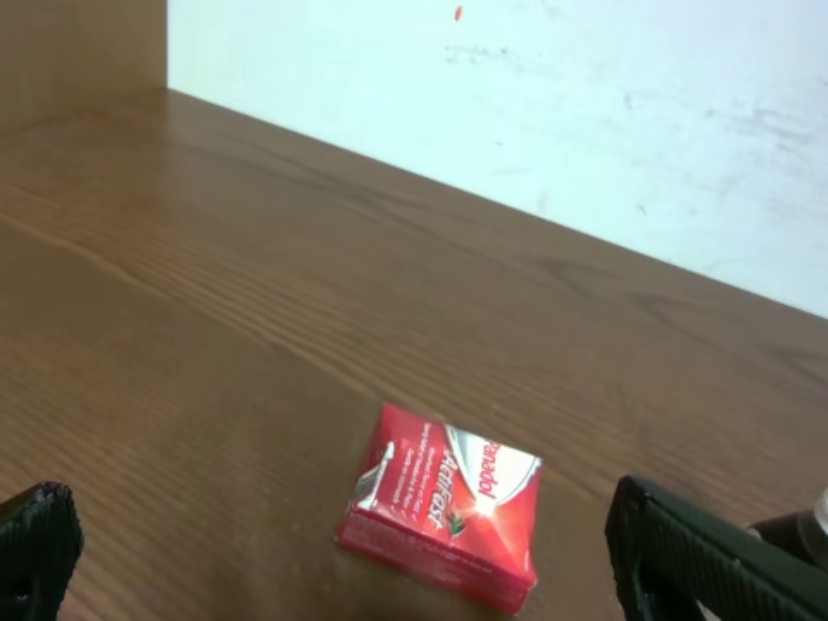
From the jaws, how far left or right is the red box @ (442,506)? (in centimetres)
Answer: right 5.0 cm
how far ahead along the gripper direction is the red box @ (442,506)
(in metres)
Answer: 0.115 m
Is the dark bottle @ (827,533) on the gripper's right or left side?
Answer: right
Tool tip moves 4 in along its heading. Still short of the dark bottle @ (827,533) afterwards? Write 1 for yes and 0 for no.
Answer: 0
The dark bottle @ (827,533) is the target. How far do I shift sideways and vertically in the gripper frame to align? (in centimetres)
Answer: right 17.4 cm, then down 8.3 cm
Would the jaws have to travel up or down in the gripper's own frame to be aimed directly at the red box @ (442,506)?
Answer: down
